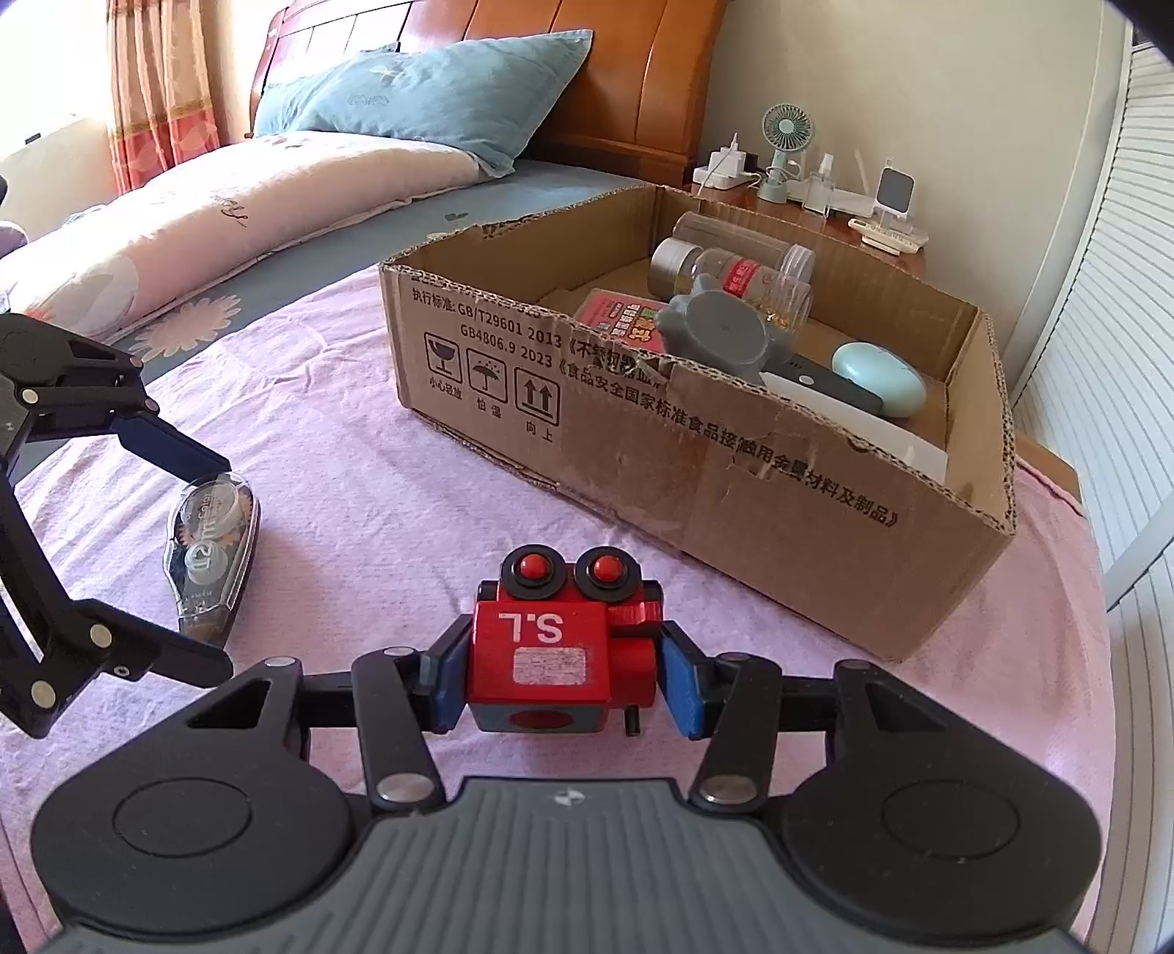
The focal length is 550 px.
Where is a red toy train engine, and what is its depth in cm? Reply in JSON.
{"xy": [564, 641], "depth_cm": 12.6}
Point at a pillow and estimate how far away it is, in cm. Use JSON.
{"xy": [478, 97], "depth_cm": 82.3}
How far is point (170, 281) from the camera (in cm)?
49.2
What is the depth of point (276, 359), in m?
0.295
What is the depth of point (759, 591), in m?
0.194
